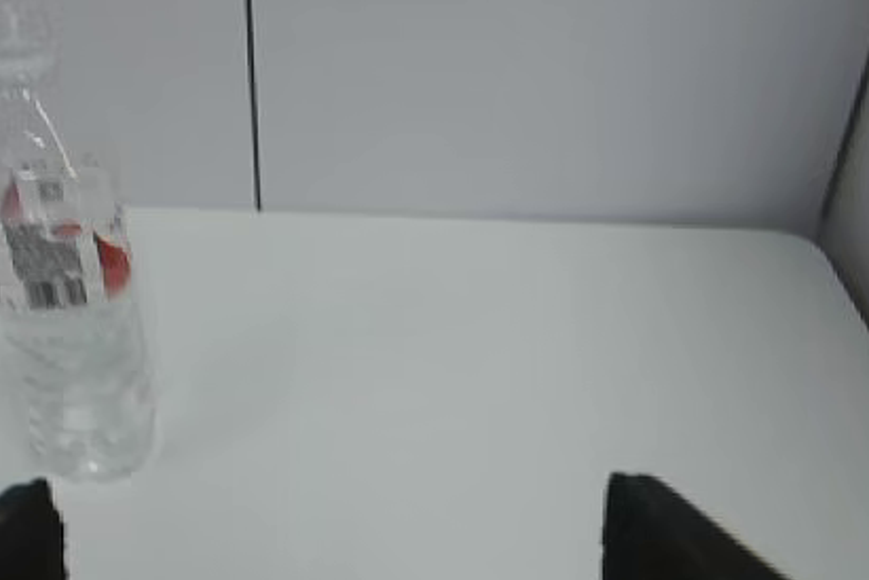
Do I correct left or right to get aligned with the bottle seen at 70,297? Left.
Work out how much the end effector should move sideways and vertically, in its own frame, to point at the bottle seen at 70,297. Left 10.9 cm, down 10.5 cm.
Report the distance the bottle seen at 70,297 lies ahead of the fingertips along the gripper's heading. 33.2 cm.
